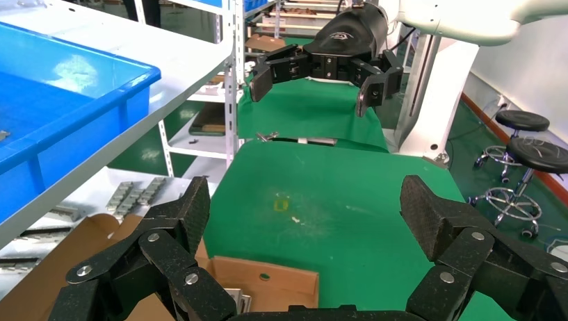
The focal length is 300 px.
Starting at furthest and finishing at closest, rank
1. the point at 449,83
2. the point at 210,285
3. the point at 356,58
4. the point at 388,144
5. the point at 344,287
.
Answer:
the point at 388,144 → the point at 449,83 → the point at 344,287 → the point at 356,58 → the point at 210,285

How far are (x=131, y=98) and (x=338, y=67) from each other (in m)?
0.26

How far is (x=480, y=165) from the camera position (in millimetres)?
2573

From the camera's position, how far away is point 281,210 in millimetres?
699

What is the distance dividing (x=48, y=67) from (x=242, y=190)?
0.45 meters

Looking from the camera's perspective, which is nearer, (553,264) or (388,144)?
(553,264)

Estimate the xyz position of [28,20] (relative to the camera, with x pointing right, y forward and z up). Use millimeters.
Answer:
(-562, 664, 308)

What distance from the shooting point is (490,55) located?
3.38 m

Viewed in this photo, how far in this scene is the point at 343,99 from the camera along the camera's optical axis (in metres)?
1.45

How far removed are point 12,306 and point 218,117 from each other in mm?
1689

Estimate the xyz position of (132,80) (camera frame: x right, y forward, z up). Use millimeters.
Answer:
(-190, 378, 101)

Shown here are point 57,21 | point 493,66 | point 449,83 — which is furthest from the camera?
point 493,66

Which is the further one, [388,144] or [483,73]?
[483,73]

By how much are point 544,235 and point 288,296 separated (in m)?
2.22

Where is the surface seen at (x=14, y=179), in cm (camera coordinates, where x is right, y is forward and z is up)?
(-22.0, 24.4, -1.6)

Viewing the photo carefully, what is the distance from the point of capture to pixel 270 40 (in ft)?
6.34

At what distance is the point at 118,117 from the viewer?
0.36 meters

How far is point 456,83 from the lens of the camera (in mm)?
1728

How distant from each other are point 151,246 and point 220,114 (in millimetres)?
1997

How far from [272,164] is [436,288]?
2.555ft

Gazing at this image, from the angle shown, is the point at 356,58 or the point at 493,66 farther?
the point at 493,66

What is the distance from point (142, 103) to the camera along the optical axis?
0.41 metres

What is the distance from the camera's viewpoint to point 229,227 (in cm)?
64.8
